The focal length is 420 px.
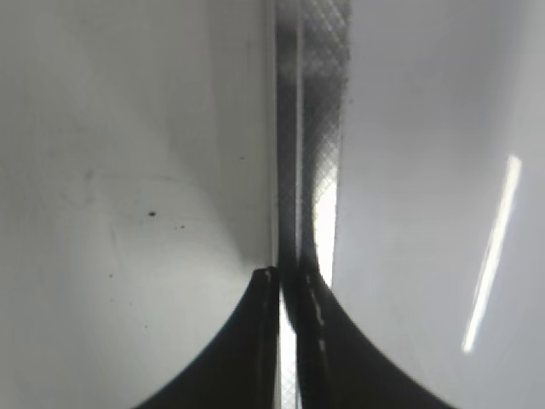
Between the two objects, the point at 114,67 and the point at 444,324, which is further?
the point at 444,324

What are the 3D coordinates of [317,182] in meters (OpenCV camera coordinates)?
(0.012, -0.002, 0.111)

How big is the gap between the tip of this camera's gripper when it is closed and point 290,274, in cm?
1.2

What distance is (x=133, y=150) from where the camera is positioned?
104mm

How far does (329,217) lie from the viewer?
0.381 feet

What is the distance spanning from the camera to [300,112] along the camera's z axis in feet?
0.335

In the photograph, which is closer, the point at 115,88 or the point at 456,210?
the point at 115,88

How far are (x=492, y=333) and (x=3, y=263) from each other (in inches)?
6.10

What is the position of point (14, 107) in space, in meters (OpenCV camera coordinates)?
(-0.059, -0.019, 0.097)

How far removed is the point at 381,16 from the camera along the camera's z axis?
92 mm

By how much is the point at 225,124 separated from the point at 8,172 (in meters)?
0.055

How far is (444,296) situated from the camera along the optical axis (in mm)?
134

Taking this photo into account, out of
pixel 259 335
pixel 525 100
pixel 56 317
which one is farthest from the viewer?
pixel 56 317

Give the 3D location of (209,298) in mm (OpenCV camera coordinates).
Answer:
(-19, 33, 129)

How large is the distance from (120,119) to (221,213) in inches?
1.39

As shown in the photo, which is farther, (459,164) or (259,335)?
(459,164)

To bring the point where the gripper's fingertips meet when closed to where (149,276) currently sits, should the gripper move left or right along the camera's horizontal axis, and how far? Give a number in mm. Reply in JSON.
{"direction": "left", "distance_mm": 39}

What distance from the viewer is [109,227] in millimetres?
115

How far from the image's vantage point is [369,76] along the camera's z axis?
99 mm

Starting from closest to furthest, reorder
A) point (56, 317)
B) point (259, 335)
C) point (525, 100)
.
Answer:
point (259, 335) < point (525, 100) < point (56, 317)

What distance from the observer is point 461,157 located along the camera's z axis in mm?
111

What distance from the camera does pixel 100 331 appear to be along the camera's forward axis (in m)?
0.132

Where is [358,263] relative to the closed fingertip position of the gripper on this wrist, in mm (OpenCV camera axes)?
(23, -14, 4)

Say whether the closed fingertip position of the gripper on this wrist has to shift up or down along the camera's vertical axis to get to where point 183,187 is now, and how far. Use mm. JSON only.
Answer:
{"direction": "up", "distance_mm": 36}

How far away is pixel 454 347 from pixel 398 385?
0.091m

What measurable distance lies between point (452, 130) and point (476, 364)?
0.093 metres
